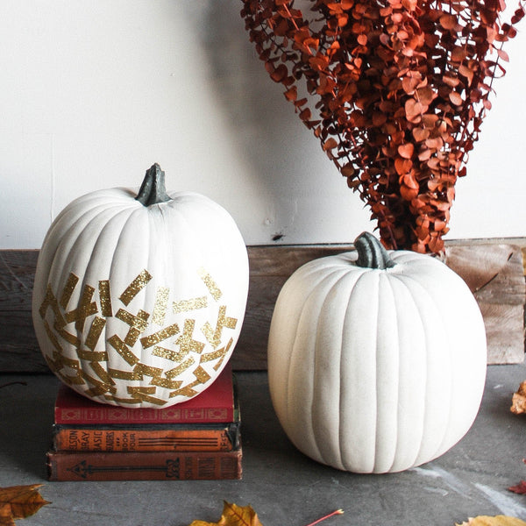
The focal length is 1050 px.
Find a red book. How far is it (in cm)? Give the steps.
Position in the image: (177, 413)
Edges: (54, 413), (233, 402)
Size in pixels = sqrt((233 - 54)**2 + (413 - 402)**2) = 179 px
Actual size ~ 18.3 cm
Distance from the camera = focal length * actual size / size in pixels = 1050 * 18.3 / 179 = 107.3 cm
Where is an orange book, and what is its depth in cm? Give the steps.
Position in the image: (147, 438)
Edges: (53, 438), (238, 437)
Size in pixels = sqrt((238 - 53)**2 + (438 - 437)**2) = 185 px
Actual size ~ 19.0 cm
Distance from the camera = focal length * actual size / size in pixels = 1050 * 19.0 / 185 = 107.8 cm
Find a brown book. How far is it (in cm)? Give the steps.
Position in the image: (144, 465)
Edges: (47, 465), (240, 465)
Size in pixels = 240 - 47 = 193 px
Actual size ~ 19.8 cm
Distance from the camera = focal length * actual size / size in pixels = 1050 * 19.8 / 193 = 107.7 cm
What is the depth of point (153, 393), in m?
1.048
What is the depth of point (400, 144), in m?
1.179
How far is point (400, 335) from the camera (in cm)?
102.8
